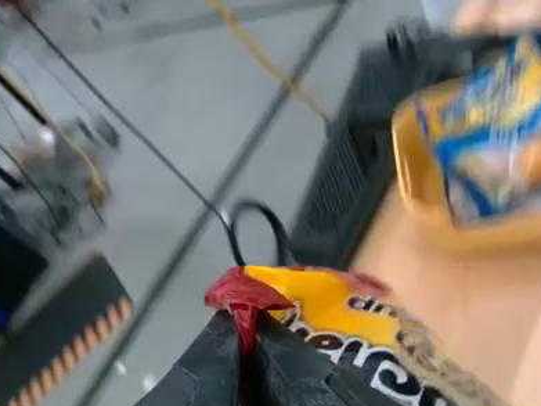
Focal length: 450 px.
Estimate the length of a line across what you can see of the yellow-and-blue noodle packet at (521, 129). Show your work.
Actual size ≈ 13.1 cm
Edges: (509, 51), (535, 210)
Size in the image = √((535 - 509)² + (210 - 51)²) = 161 px
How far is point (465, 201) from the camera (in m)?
0.37
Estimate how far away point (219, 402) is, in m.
0.06
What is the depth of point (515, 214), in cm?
34.9
